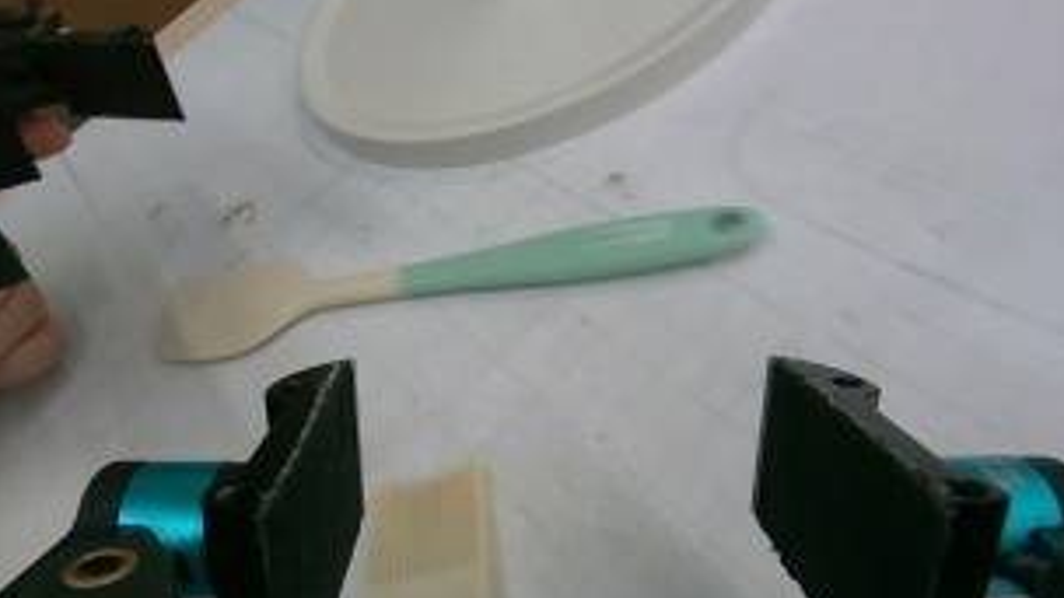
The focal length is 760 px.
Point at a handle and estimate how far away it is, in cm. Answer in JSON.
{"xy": [624, 246], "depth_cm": 20.7}
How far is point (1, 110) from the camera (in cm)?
22.1
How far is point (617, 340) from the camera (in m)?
0.198
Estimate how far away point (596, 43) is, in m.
0.253
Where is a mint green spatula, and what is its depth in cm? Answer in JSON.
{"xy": [232, 309], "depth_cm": 27.1}
